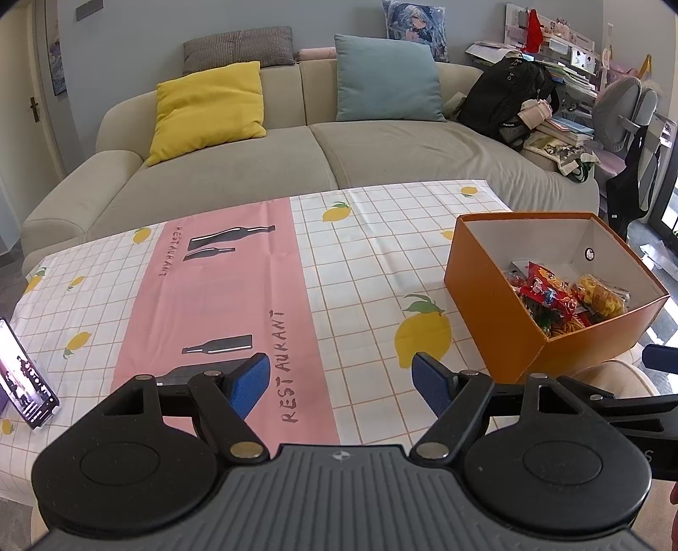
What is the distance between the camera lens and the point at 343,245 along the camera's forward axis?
1.743ft

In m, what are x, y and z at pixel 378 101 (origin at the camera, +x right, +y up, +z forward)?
(0.147, 0.704, 1.076)

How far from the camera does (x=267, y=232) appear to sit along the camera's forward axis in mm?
569

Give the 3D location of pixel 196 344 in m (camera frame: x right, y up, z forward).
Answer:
(-0.190, -0.081, 0.383)

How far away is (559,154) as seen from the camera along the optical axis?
85.2cm

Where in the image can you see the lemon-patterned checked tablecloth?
[220, 296]

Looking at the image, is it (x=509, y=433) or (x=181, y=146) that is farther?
(x=181, y=146)

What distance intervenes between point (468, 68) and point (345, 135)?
0.86 m

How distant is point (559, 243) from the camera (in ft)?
1.45

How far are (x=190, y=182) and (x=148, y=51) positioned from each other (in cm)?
95.9

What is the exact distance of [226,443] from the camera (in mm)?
60

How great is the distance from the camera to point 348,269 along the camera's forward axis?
486mm

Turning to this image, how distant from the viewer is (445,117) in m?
1.15

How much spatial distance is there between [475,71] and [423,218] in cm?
120.8

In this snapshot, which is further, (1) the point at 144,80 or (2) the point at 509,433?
(1) the point at 144,80

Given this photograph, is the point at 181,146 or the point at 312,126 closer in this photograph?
the point at 181,146

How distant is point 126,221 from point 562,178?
1331 millimetres

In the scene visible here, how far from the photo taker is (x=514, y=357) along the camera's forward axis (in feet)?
0.93
